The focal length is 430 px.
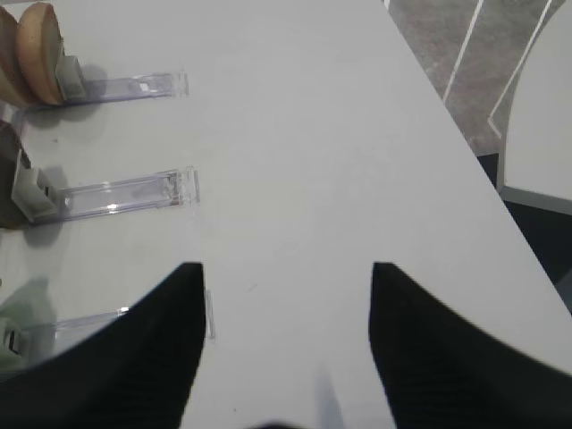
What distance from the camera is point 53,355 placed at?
0.316 meters

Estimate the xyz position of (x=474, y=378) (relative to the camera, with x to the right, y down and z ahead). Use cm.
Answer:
(2.8, 2.6, 6.5)

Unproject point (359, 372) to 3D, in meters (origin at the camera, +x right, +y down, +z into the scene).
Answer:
(0.051, 0.122, 0.311)

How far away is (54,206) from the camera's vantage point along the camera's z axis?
0.377 meters

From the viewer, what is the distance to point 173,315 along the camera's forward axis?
9.2 centimetres

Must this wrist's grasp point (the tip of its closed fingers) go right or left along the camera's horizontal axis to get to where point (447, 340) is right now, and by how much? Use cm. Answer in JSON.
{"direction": "right", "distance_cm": 2.9}

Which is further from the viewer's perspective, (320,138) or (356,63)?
(356,63)

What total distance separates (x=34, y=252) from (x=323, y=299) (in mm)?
241

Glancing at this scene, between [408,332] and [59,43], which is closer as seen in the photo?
[408,332]

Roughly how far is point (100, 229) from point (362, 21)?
413 millimetres

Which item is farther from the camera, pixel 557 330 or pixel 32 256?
pixel 32 256

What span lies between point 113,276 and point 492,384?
338 mm

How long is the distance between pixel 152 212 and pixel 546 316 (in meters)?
0.331

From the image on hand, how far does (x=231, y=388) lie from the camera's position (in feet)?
1.002

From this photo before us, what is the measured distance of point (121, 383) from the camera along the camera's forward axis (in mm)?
65

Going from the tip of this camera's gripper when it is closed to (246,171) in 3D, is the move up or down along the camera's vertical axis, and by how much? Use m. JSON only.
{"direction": "up", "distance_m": 0.054}

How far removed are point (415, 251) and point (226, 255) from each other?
15.9 cm

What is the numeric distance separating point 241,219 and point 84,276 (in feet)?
0.441

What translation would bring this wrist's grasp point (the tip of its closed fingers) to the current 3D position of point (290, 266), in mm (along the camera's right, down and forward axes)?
(2, 29, 237)

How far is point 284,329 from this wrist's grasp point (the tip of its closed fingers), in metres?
0.219

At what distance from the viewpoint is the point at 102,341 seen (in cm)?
7.8

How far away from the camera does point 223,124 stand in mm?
455

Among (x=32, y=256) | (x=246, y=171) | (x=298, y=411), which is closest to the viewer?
(x=298, y=411)

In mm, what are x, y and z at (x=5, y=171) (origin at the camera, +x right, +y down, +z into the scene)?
(-217, -23, 337)

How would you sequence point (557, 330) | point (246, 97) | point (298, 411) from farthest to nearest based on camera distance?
point (246, 97) > point (557, 330) > point (298, 411)

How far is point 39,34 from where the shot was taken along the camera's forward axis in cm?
39.4

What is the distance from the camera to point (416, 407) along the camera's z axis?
0.283 feet
